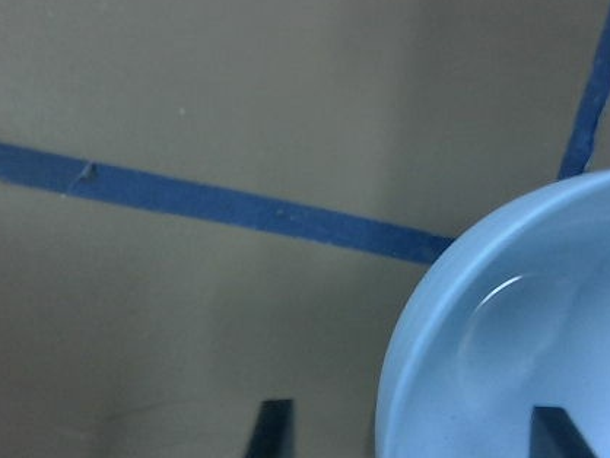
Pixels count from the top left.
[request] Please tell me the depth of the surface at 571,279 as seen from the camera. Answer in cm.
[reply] 19.9 cm from the camera.
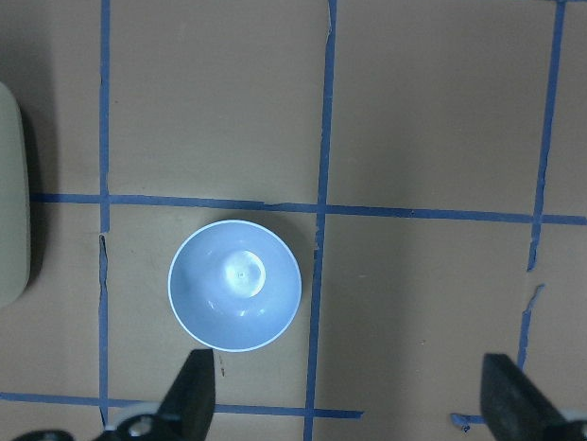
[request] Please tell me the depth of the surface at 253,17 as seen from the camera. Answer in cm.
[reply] 47.1 cm from the camera.
